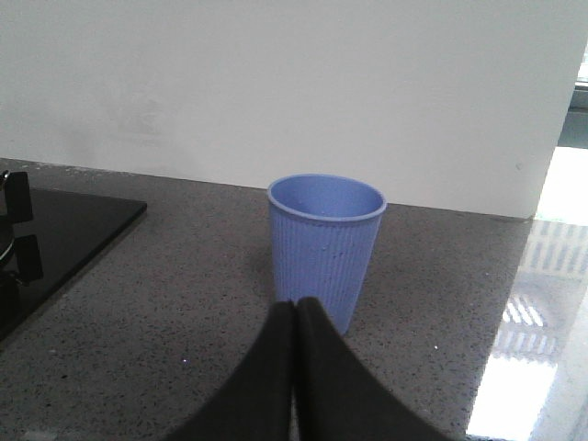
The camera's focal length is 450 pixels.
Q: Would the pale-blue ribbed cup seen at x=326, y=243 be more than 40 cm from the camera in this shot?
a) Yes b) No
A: b
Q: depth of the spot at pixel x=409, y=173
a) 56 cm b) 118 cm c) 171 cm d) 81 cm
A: a
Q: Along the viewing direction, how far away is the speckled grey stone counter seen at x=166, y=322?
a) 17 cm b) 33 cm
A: b
